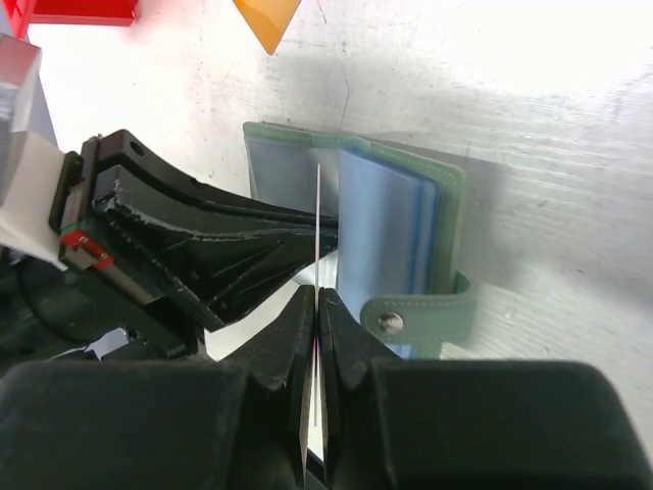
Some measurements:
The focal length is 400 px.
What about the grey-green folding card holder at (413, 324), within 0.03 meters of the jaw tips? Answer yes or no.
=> no
